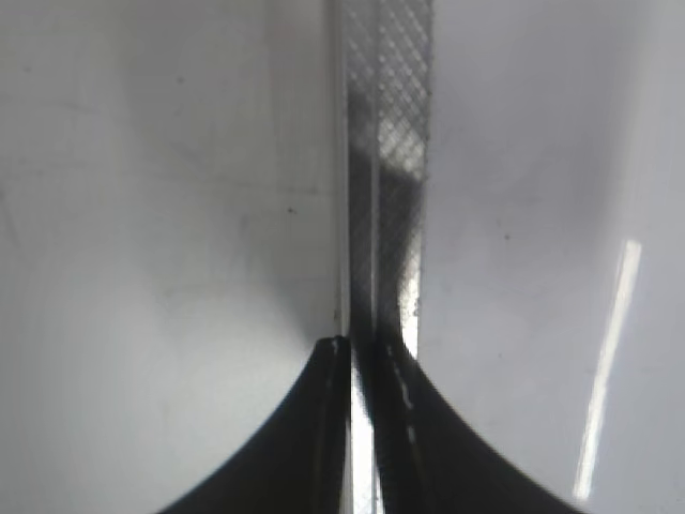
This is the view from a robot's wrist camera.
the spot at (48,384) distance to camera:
0.124 m
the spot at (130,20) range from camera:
0.096 m
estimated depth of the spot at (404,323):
0.118 m
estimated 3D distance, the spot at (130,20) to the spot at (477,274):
0.088 m
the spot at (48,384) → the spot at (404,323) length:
0.084 m
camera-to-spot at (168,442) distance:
0.133 m
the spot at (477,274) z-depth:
0.122 m
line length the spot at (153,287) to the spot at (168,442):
0.044 m
